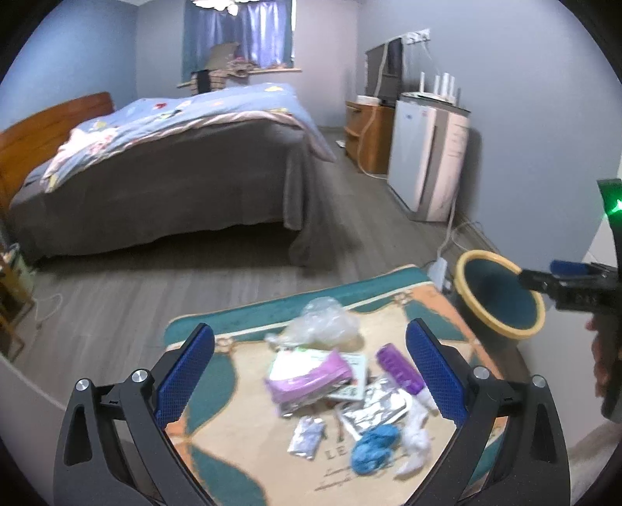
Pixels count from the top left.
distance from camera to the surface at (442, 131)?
0.812 m from the camera.
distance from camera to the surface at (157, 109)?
1.359 m from the camera.
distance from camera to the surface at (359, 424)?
0.253 m from the camera.
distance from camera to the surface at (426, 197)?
1.023 m from the camera.
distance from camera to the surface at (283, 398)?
0.262 m from the camera.
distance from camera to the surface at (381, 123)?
1.355 m from the camera.
